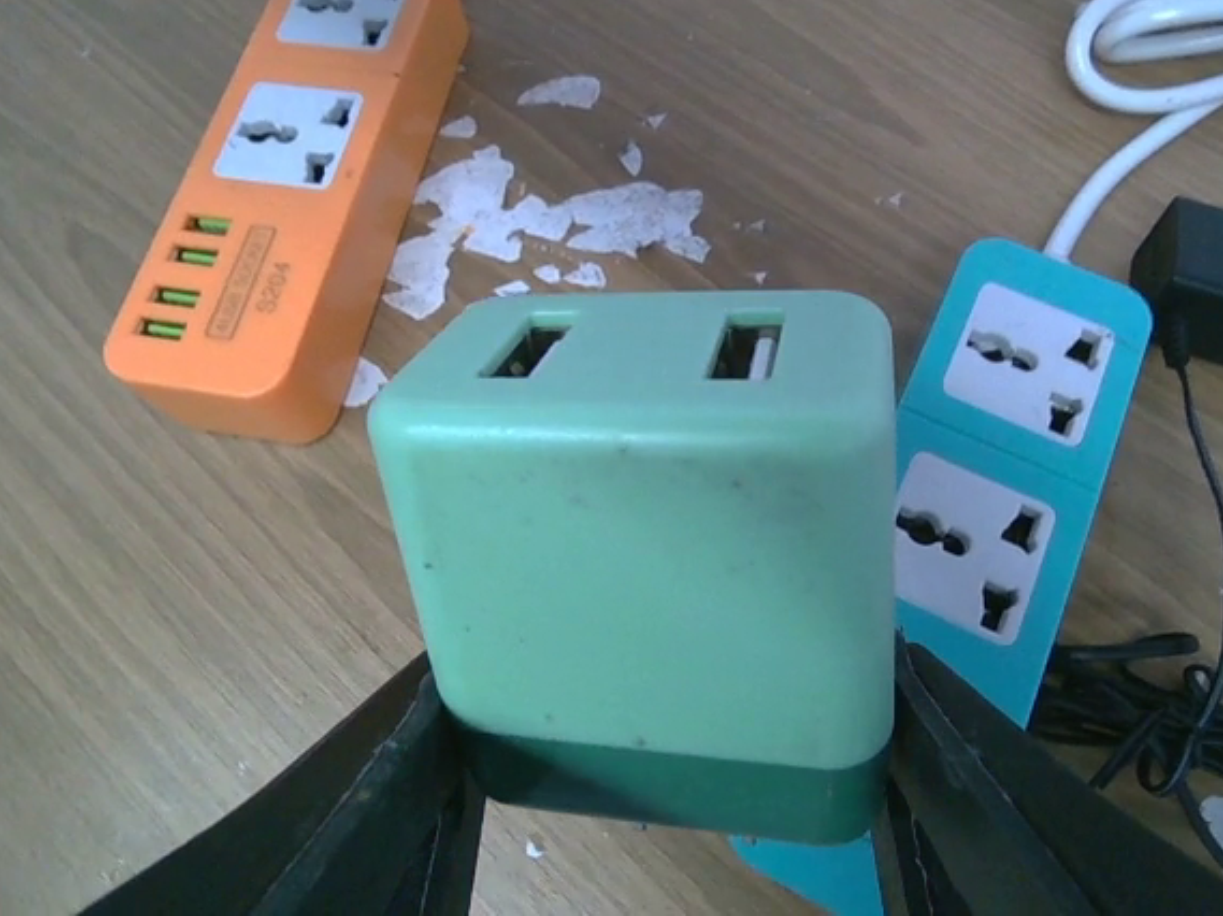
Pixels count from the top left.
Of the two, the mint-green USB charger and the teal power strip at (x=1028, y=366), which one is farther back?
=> The teal power strip
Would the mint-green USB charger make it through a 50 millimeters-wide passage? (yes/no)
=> Yes
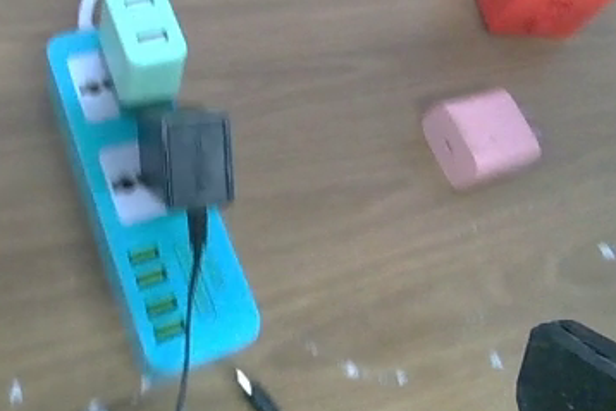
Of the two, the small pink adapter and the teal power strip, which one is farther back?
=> The small pink adapter
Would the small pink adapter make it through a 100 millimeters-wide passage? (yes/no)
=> Yes
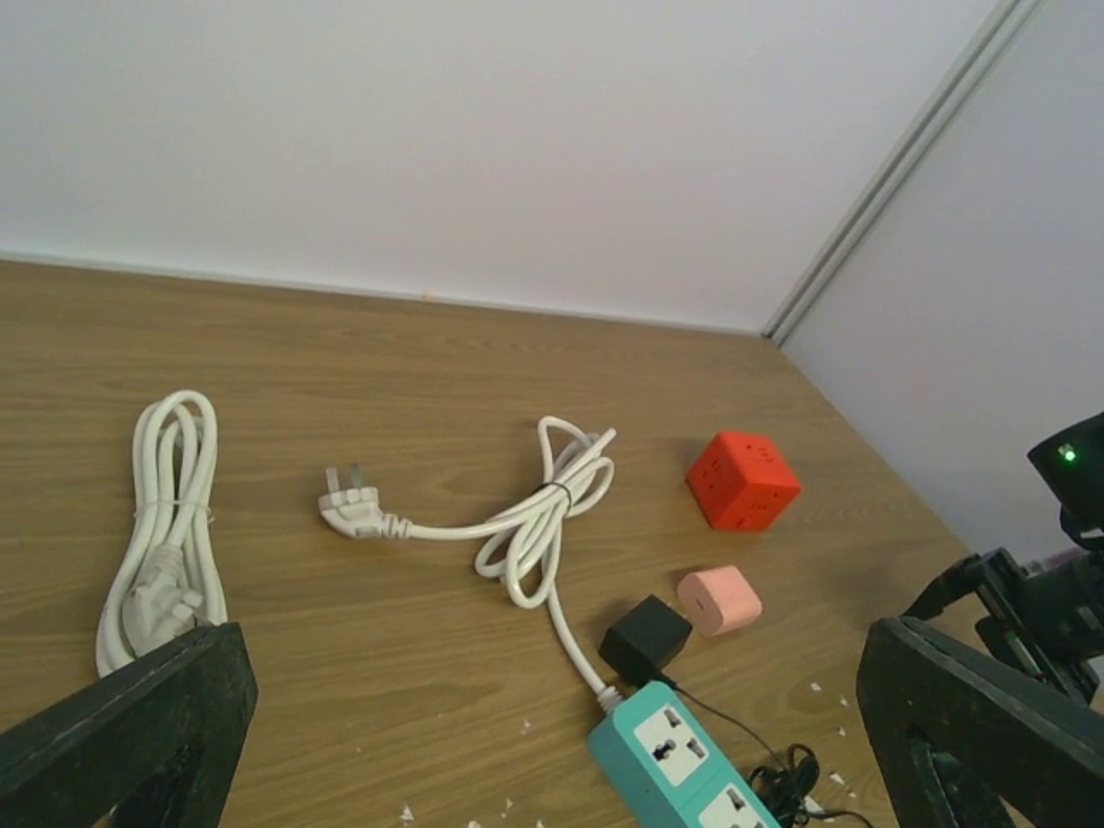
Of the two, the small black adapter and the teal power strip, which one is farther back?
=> The small black adapter
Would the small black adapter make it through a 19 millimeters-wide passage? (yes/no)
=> No
